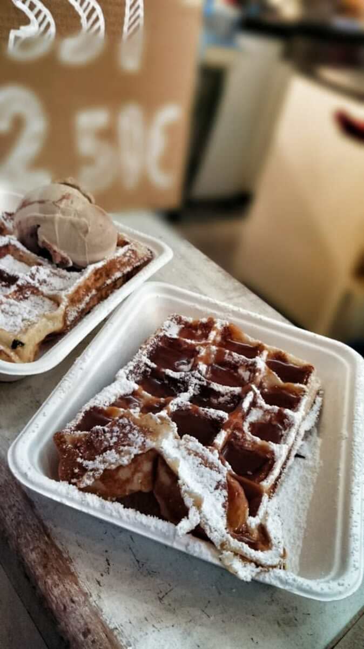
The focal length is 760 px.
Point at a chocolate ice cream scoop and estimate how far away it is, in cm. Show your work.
Position in the image: (65, 225)
Endpoints: (20, 204), (115, 247)
Span in the image = sqrt((115 - 20)^2 + (247 - 204)^2) = 104 px
Actual span ≈ 5.8 cm
Depth = focal length * actual span / span in the image = 760 * 5.8 / 104 = 42.4 cm
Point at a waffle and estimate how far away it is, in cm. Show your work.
Position in the image: (198, 436)
Endpoints: (58, 432), (299, 442)
Span in the image = sqrt((299 - 58)^2 + (442 - 432)^2) = 241 px
Actual span ≈ 11.4 cm
Depth = focal length * actual span / span in the image = 760 * 11.4 / 241 = 36.0 cm
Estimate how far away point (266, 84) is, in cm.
19.9
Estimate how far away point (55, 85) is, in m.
0.287
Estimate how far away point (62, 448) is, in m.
0.343
